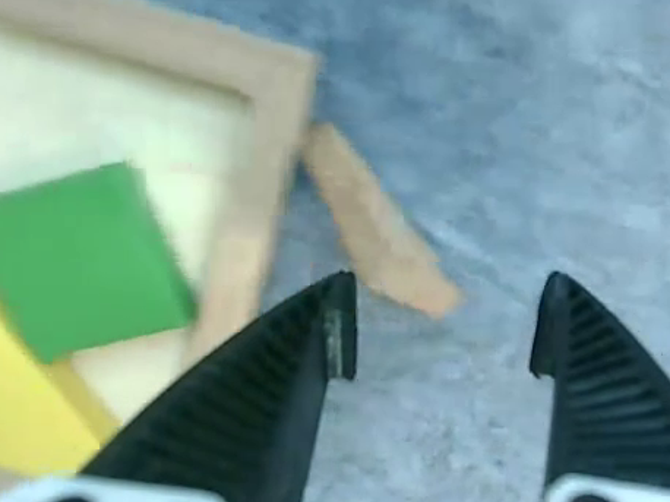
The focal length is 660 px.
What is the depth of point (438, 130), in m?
0.131
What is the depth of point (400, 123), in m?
0.130
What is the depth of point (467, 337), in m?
0.146
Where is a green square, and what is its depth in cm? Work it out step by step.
Pixel: (73, 252)
Edge pixels: (51, 180), (97, 345)
Apparent span = √((97 - 51)² + (345 - 180)²) = 171 px
Actual span ≈ 3.6 cm
Distance = focal length × actual span / apparent span = 660 × 3.6 / 171 = 13.9 cm
